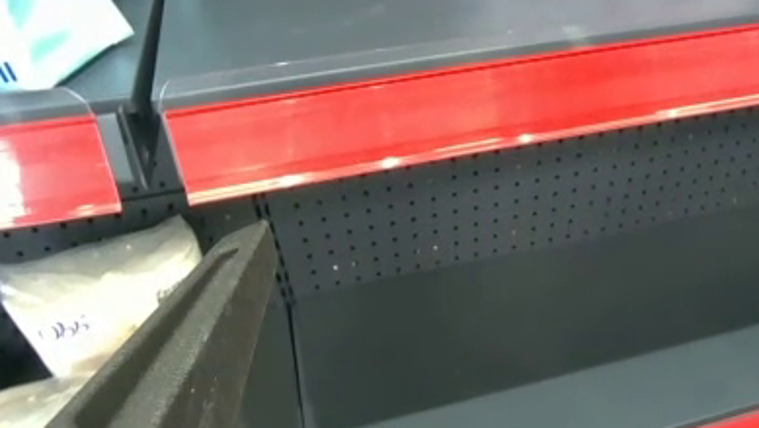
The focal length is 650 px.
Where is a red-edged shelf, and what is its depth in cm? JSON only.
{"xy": [635, 55], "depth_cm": 30.6}
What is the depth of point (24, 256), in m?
0.63
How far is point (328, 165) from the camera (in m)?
0.28
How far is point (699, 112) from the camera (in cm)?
32.1
